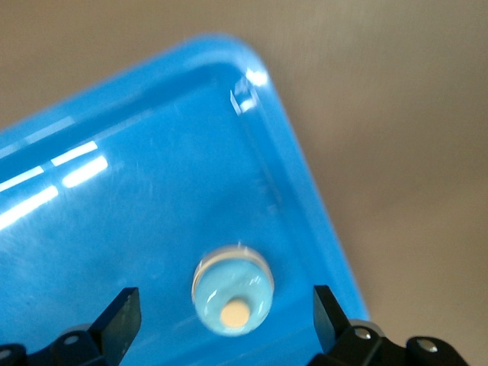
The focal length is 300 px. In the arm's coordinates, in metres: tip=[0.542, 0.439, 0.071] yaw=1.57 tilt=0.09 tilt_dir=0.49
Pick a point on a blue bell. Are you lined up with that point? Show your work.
Blue bell: at (232, 293)
Going straight down, the gripper lands at: (227, 241)
Error right in the image ≈ 0.004 m
Error up in the image ≈ -0.023 m
Image right, in the arm's axes = (cos(yaw), sin(yaw)) = (cos(1.57), sin(1.57)) = (0.001, 1.000)
Image up, in the arm's axes = (-sin(yaw), cos(yaw)) = (-1.000, 0.001)
Move = error right * image right + error up * image up = 0.004 * (0.001, 1.000) + (-0.023) * (-1.000, 0.001) = (0.023, 0.004) m
Goal = tip + move = (0.542, 0.439) + (0.023, 0.004) = (0.565, 0.443) m
Distance to move = sqrt(0.023^2 + 0.004^2) = 0.023 m
Lined up (within 0.02 m)? 0.023 >= 0.02, so no
